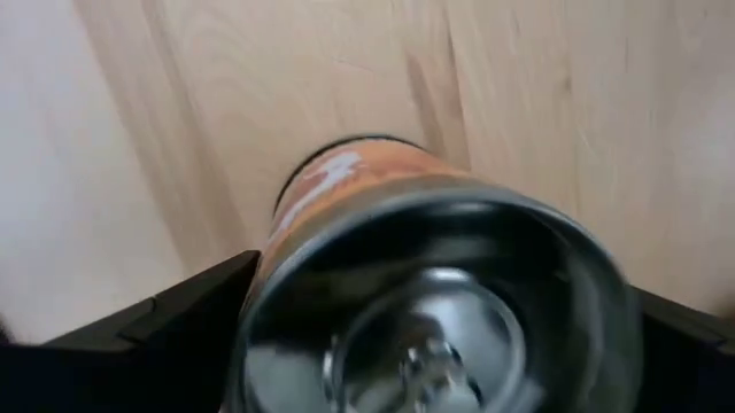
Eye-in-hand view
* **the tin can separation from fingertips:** 33 mm
